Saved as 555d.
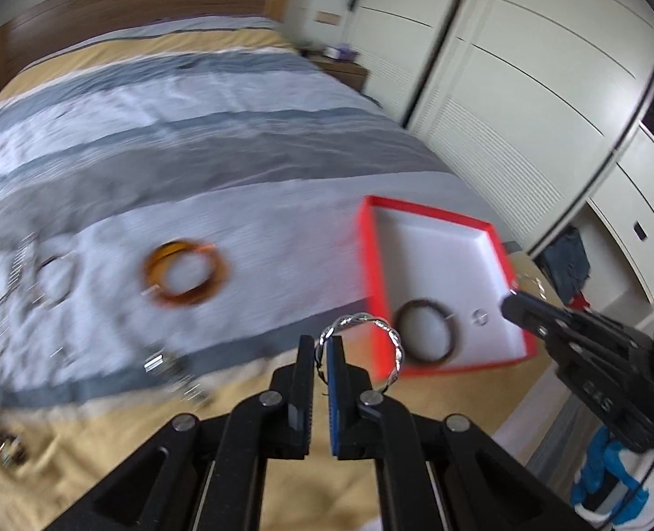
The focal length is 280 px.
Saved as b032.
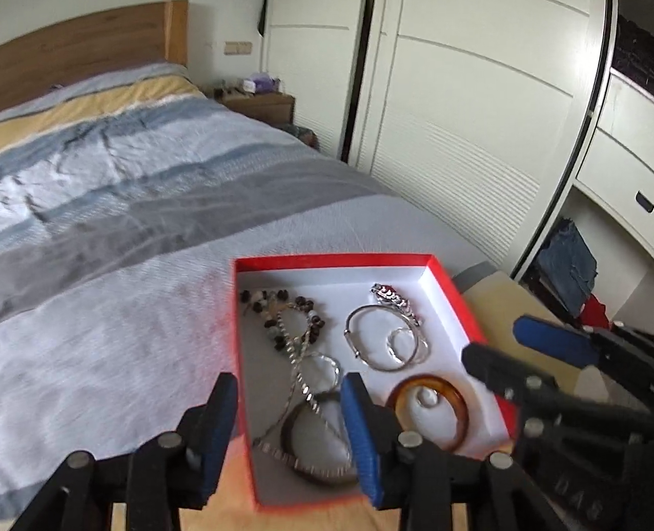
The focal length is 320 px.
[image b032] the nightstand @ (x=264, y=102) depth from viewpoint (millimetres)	1440
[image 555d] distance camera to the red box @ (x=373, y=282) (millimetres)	269
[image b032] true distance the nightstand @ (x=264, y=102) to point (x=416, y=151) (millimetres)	824
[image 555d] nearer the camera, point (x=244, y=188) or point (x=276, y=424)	point (x=276, y=424)
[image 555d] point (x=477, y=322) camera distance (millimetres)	299
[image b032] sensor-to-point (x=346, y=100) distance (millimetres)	1284
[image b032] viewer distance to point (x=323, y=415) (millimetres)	209
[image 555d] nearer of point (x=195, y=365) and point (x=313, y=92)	point (x=195, y=365)
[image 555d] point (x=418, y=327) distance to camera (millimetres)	274
